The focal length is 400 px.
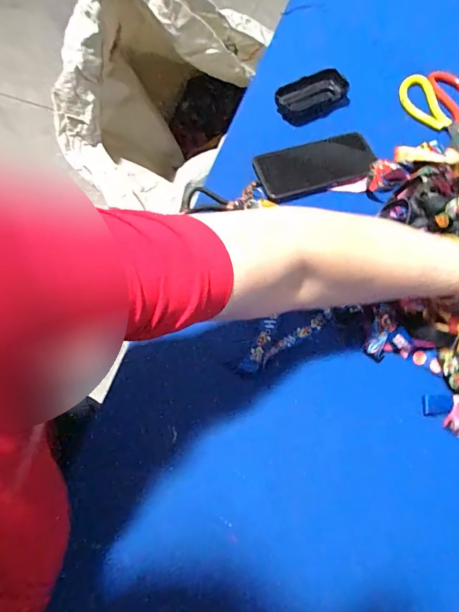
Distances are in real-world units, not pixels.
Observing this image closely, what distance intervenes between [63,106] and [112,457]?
702 millimetres

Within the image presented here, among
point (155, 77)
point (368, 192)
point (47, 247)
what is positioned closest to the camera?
point (47, 247)

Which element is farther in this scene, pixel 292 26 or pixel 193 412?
pixel 292 26

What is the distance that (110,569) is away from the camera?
35.2cm

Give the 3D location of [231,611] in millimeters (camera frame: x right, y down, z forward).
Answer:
(3, 270, 341)

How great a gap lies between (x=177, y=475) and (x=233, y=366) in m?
0.122

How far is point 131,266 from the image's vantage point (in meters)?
0.245

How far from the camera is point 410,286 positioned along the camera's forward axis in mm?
345

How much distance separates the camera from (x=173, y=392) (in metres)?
0.422

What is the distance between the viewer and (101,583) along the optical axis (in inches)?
13.58

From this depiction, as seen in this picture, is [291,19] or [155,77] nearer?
[291,19]

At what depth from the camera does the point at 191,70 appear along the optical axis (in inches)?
50.65

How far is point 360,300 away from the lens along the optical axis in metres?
0.362

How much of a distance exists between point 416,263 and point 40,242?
28.4 centimetres

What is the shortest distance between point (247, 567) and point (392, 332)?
0.894ft

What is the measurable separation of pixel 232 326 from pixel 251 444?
0.417 ft

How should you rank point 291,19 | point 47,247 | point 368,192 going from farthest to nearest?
1. point 291,19
2. point 368,192
3. point 47,247

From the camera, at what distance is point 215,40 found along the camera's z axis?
0.800m

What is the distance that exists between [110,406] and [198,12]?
2.439 ft

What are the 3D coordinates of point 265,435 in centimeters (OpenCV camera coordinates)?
(4.0, 13.6, 41.0)

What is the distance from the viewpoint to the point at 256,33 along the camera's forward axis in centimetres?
87.4

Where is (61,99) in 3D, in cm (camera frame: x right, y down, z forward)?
(-30.9, -38.5, 80.3)
